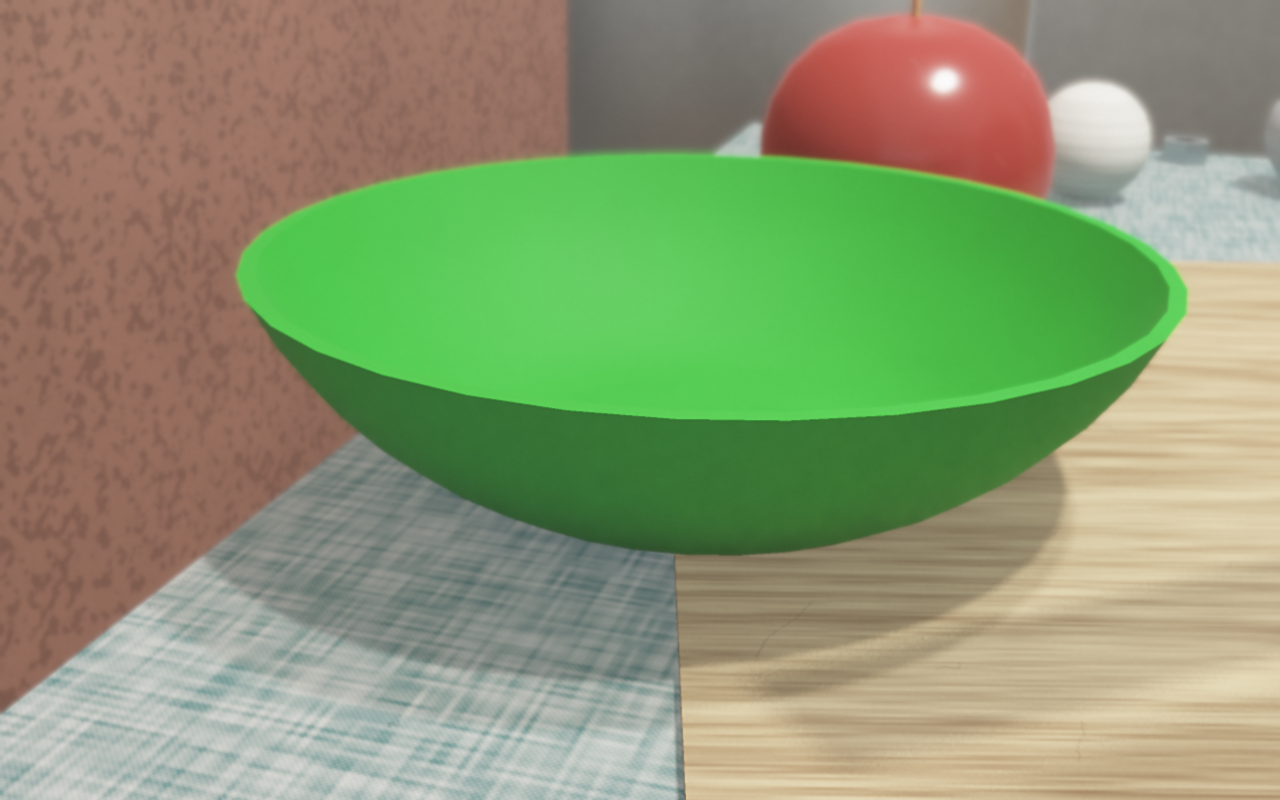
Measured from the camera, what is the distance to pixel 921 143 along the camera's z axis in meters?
0.345

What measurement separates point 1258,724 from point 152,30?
298 millimetres

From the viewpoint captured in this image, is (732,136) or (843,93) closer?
(843,93)

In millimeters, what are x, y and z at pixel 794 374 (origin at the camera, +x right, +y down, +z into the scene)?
(34, -6, 314)

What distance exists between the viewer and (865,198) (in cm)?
33.0

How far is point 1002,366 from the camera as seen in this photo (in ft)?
0.942

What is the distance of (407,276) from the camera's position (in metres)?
0.304

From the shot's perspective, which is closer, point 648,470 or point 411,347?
point 648,470

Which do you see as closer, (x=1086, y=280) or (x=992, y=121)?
(x=1086, y=280)

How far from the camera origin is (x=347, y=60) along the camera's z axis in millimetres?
460

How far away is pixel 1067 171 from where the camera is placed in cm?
48.4

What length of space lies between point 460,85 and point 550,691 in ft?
1.236

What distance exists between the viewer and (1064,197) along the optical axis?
0.505m

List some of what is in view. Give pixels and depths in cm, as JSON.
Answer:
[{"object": "nut", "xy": [1185, 150], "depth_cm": 55.5}]

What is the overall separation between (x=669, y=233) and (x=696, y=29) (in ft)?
5.194

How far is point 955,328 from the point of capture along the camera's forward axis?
0.304 meters

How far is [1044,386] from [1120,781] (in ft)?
0.176

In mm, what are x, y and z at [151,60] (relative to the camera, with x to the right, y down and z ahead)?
(-123, -86, 364)
